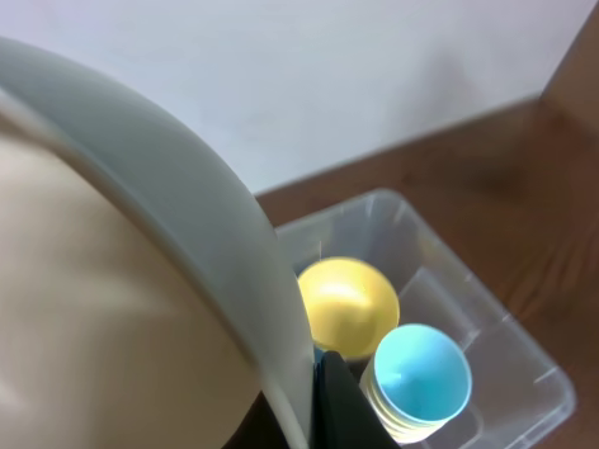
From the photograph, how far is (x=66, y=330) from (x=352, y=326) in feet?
1.220

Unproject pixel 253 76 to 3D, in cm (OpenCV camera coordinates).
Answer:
(-5.2, -16.6, 46.4)

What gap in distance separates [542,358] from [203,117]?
1.373 feet

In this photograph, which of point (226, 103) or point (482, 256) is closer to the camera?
point (226, 103)

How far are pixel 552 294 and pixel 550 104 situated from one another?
0.509 m

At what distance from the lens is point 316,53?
1.602 feet

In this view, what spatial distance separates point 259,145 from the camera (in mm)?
551

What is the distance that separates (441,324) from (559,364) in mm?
187

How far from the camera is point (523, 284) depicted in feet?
1.879

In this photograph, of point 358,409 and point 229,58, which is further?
point 229,58

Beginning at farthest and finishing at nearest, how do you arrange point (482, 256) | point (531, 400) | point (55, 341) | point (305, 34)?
1. point (482, 256)
2. point (305, 34)
3. point (531, 400)
4. point (55, 341)

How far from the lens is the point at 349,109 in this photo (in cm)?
59.7

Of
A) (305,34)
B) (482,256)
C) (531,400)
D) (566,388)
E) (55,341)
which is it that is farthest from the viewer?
(482,256)

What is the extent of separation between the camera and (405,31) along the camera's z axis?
0.544 meters

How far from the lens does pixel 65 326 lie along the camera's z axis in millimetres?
134

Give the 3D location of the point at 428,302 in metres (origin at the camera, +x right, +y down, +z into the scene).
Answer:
(0.143, 0.087, 0.455)

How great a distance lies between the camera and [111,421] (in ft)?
0.443

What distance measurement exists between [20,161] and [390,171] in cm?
63.3

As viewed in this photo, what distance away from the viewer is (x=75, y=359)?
0.136 m

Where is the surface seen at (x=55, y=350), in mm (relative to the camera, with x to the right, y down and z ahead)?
(-81, 42, 136)

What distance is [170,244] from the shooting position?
5.2 cm

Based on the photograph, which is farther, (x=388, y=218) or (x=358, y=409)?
(x=388, y=218)

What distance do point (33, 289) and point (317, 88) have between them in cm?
45.9
